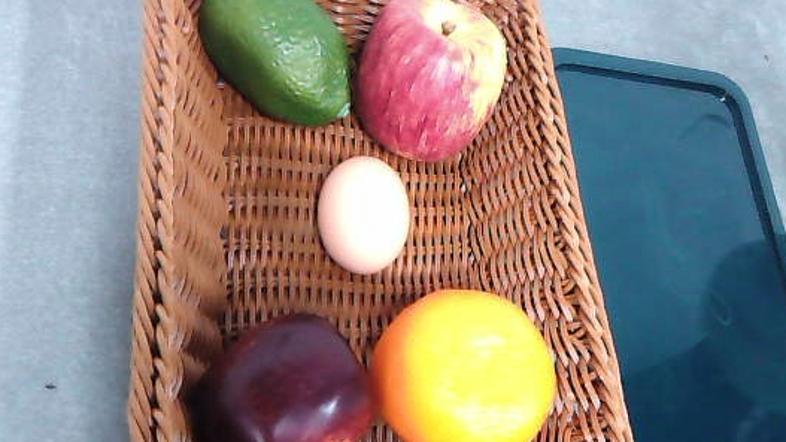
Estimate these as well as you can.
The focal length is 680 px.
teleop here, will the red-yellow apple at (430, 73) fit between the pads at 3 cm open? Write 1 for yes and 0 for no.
0

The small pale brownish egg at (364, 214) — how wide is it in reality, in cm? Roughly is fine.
about 4 cm

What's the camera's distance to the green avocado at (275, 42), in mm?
about 308 mm

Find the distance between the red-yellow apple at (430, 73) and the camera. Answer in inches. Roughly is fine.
about 12 in

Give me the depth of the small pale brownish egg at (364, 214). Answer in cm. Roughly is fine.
about 30 cm

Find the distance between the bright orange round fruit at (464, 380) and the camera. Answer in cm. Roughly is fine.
about 26 cm

